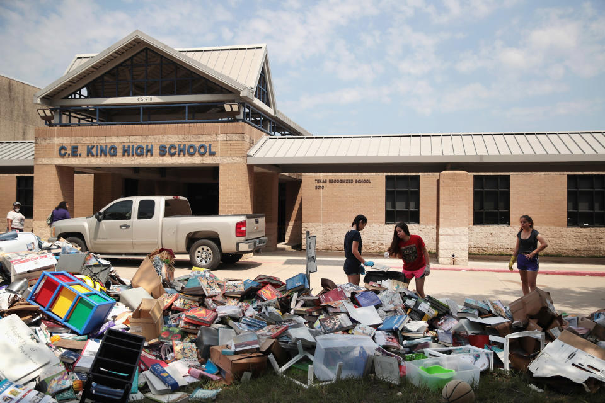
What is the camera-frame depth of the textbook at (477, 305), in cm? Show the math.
Edges: (464, 299), (490, 311)
Physical span parallel to the image plane ≈ 43.5 cm
Apparent span = √((490 - 464)² + (311 - 299)²) = 29 px
Focal length ≈ 430 px
Depth = focal length · physical span / apparent span = 430 · 43.5 / 29 = 645.0 cm
